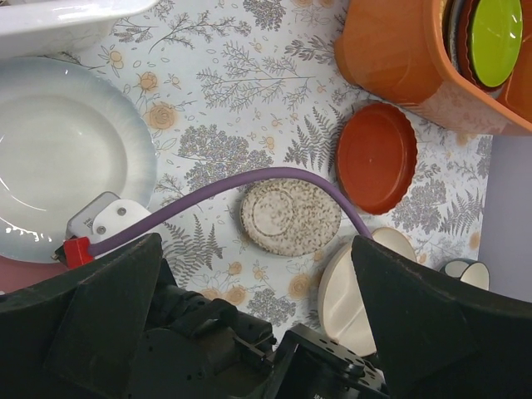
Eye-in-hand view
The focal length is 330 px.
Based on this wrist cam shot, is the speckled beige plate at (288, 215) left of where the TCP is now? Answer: No
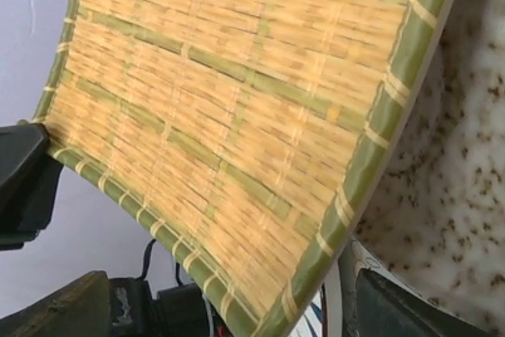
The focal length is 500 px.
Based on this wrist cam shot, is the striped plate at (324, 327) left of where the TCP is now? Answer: No
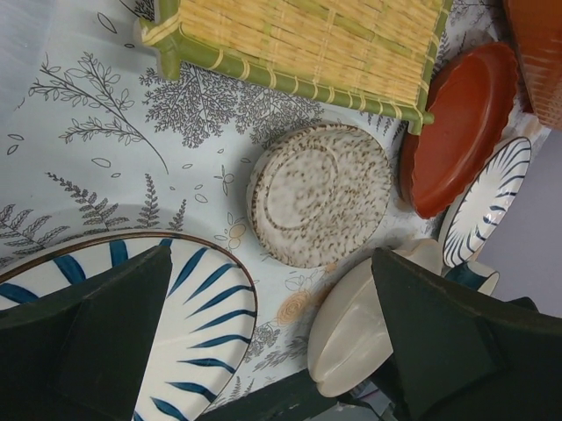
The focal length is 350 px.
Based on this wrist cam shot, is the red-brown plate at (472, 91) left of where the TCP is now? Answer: No
